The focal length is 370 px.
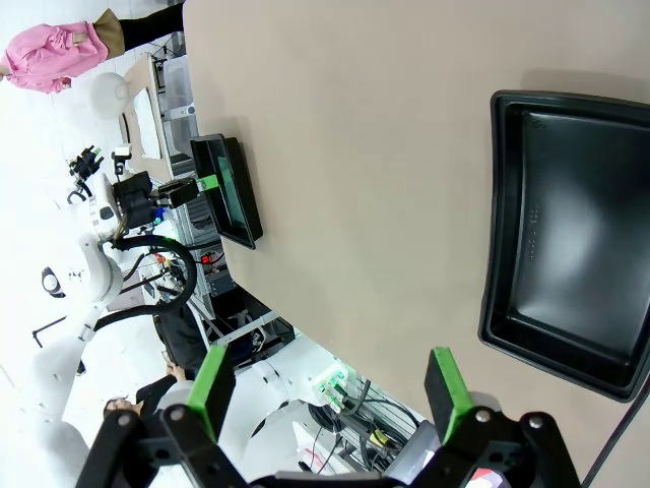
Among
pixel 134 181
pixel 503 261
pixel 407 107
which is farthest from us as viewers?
pixel 134 181

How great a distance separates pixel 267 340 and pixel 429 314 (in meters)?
2.719

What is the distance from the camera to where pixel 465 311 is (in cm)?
31.4

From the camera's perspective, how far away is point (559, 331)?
0.237 meters

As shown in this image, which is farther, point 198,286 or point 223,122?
point 198,286

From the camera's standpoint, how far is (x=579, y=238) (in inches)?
8.12

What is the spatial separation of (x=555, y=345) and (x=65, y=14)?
348.7cm

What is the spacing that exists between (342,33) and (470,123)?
156 mm

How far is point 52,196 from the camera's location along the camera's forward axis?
2216mm

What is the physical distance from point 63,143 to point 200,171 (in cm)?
251.3

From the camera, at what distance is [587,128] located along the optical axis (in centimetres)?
17.6

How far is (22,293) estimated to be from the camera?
2.043 meters

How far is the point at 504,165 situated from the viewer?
0.209 meters

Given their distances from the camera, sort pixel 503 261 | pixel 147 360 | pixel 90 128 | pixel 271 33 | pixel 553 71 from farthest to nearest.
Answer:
1. pixel 147 360
2. pixel 90 128
3. pixel 271 33
4. pixel 503 261
5. pixel 553 71

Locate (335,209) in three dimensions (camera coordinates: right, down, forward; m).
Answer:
(0.012, -0.050, 0.412)

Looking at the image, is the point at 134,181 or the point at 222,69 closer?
the point at 222,69

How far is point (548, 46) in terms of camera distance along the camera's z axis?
0.173 metres

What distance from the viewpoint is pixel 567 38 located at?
16.1 centimetres

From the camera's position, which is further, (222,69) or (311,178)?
(222,69)

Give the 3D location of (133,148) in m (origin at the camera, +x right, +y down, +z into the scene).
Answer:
(-1.163, -0.637, 1.928)

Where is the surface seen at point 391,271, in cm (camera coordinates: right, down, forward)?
(6.9, 1.9, 37.5)

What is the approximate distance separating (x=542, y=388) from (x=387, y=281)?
0.643 feet

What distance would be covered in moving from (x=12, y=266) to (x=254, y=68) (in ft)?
9.045
